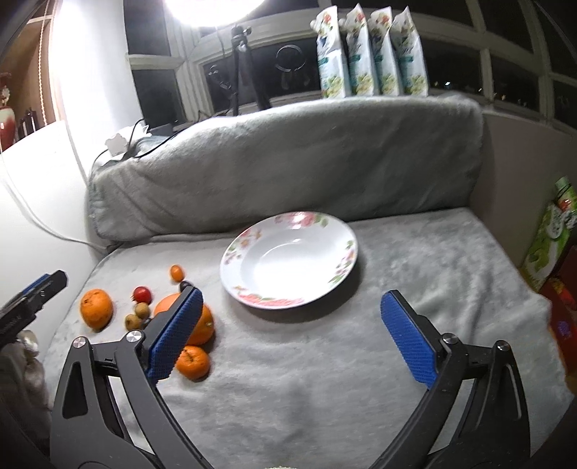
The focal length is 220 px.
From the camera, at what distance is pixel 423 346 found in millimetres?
65

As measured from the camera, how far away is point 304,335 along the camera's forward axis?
8.41 inches

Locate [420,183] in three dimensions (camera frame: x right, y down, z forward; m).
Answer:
(0.211, -0.071, 0.310)

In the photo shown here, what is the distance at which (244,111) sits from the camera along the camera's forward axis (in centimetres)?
99.5

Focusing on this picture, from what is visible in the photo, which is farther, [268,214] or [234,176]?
[268,214]

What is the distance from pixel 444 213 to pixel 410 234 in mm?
92

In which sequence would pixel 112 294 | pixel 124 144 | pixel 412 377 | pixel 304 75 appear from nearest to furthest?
pixel 412 377
pixel 112 294
pixel 124 144
pixel 304 75

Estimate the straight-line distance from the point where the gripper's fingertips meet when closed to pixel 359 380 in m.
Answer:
0.120

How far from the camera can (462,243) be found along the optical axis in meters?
0.254

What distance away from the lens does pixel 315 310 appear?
23.9cm

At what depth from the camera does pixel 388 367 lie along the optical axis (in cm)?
16.0

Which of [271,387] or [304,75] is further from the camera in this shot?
[304,75]

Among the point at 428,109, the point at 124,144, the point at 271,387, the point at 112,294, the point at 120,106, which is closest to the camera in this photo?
the point at 271,387

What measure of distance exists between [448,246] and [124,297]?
0.539 metres

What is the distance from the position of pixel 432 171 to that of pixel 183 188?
418 mm

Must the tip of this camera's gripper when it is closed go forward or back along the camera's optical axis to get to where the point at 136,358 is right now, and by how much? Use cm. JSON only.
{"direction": "back", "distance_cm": 7.8}

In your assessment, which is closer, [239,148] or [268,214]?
[239,148]

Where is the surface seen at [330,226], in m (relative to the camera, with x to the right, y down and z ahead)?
(0.059, -0.002, 0.322)

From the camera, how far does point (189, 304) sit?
0.093 meters

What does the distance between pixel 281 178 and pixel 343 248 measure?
137mm

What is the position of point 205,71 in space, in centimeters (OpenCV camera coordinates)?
(-43.7, -80.3, 87.6)

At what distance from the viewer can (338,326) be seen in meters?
0.214

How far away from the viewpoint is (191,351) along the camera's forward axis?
0.623ft

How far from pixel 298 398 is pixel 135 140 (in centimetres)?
50.6

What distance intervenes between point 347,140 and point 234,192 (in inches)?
7.45

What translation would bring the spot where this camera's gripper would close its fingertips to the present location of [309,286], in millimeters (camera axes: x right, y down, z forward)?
(22, 34, 132)

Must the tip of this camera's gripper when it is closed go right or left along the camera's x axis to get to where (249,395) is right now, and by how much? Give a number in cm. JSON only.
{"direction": "left", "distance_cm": 4.0}
